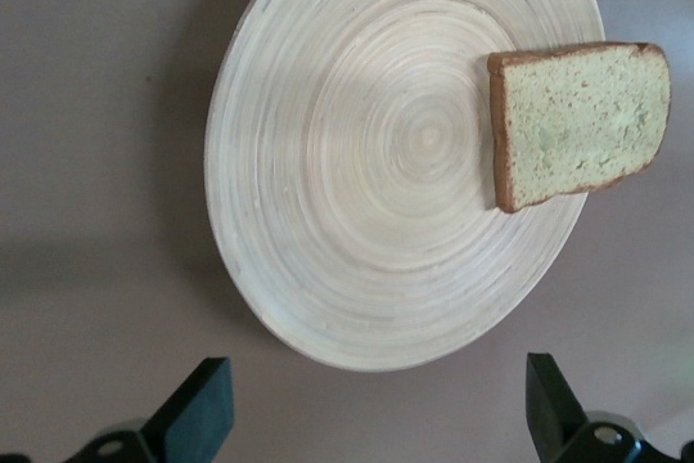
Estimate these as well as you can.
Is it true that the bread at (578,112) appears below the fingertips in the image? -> no
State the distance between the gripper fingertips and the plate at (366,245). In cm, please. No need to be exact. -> roughly 16 centimeters
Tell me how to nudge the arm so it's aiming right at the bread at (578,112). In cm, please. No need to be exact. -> right: 13 centimeters; up: 9 centimeters
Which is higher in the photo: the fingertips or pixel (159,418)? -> the fingertips
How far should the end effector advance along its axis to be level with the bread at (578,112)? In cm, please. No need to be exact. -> roughly 20 centimeters
